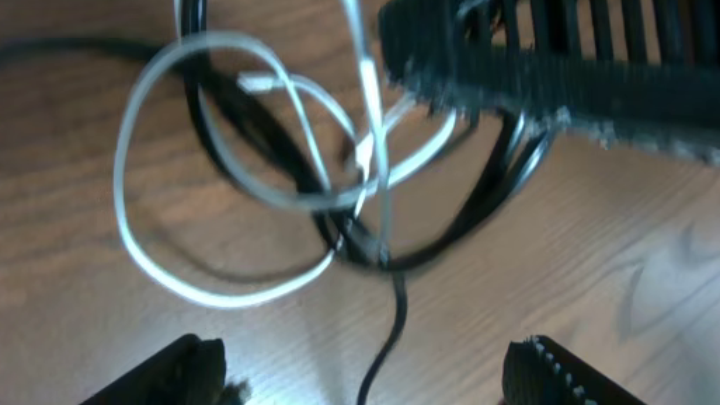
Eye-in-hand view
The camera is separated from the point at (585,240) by 33.3 centimeters.
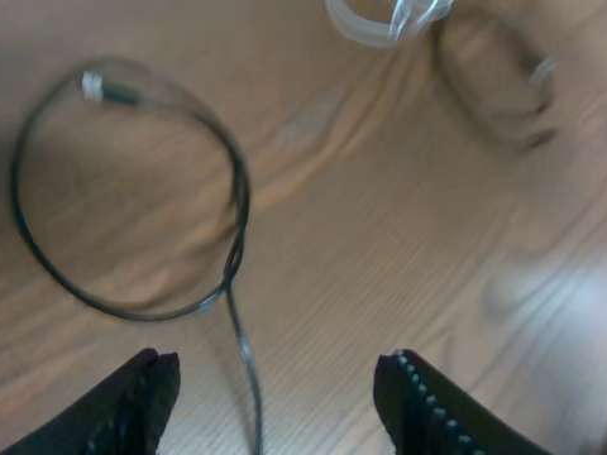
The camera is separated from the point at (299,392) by 29.2 centimeters.
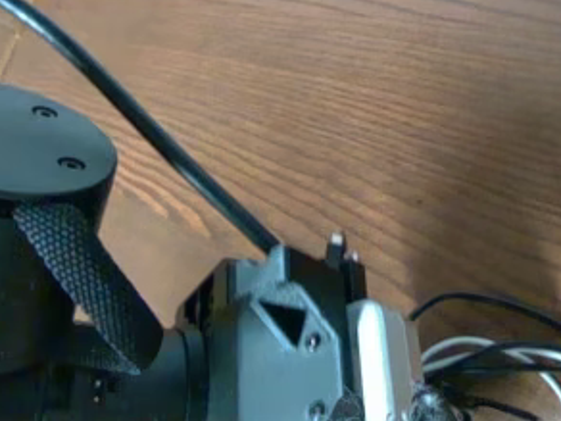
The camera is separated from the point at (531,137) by 32.9 centimeters.
